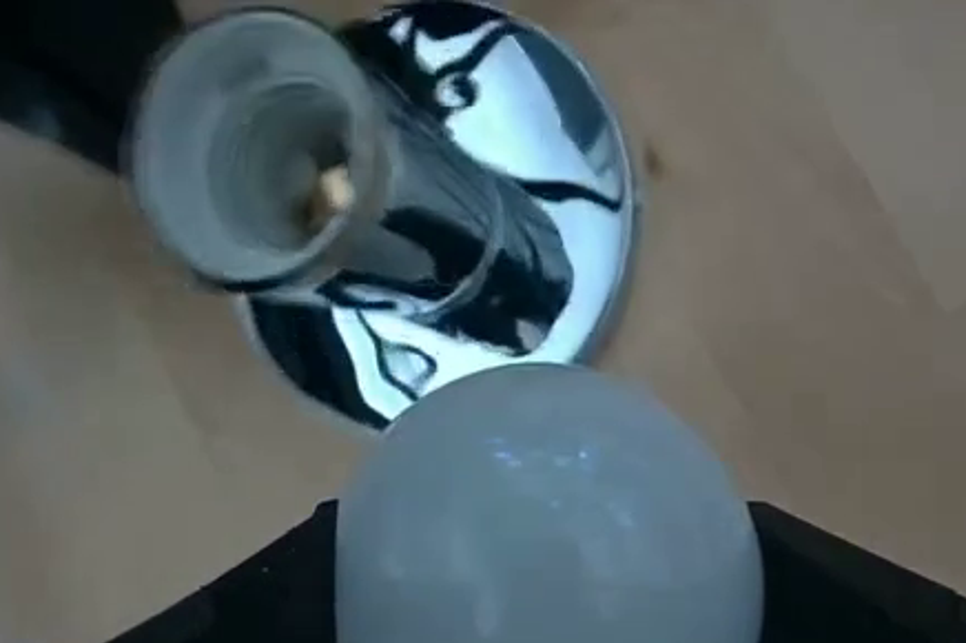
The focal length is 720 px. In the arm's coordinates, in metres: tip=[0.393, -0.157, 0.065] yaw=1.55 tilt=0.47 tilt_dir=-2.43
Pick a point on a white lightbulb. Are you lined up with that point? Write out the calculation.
White lightbulb: pixel (537, 553)
Going straight down, the gripper lands at: (547, 525)
Error right in the picture: about 0.005 m
Error up in the picture: about 0.002 m
Picture right, in the arm's axes = (cos(yaw), sin(yaw)) = (cos(1.55), sin(1.55)) = (0.021, 1.000)
Picture up, in the arm's axes = (-sin(yaw), cos(yaw)) = (-1.000, 0.021)
Move = error right * picture right + error up * picture up = 0.005 * (0.021, 1.000) + 0.002 * (-1.000, 0.021) = (-0.002, 0.005) m
Target = tip + move = (0.393, -0.157) + (-0.002, 0.005) = (0.391, -0.152) m
Distance to move = sqrt((-0.002)^2 + 0.005^2) = 0.005 m
Lined up (within 0.02 m)? 0.005 < 0.02, so yes
